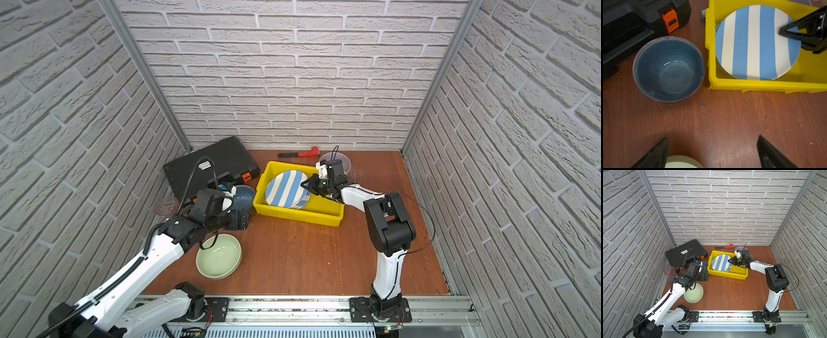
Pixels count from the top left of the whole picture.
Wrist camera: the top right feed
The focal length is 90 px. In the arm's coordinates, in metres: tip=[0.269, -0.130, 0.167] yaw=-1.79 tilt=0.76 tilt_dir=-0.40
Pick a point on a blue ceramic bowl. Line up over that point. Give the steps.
Blue ceramic bowl: at (668, 69)
Going straight down, the gripper lands at: (702, 126)
Error right in the image ≈ -0.095 m
Error up in the image ≈ 0.137 m
Image right, in the arm's axes = (cos(yaw), sin(yaw)) = (cos(-1.79), sin(-1.79)) = (-0.217, -0.976)
Image up, in the arm's axes = (-sin(yaw), cos(yaw)) = (0.976, -0.217)
Move = error right × image right + error up × image up = -0.095 × (-0.217, -0.976) + 0.137 × (0.976, -0.217) = (0.154, 0.063) m
Target = tip + move = (0.269, -0.130) + (0.154, 0.063) = (0.423, -0.067) m
Length of the move = √(0.154² + 0.063²) = 0.166 m
Lined up before moving (within 0.02 m)? 0.166 ≥ 0.02, so no
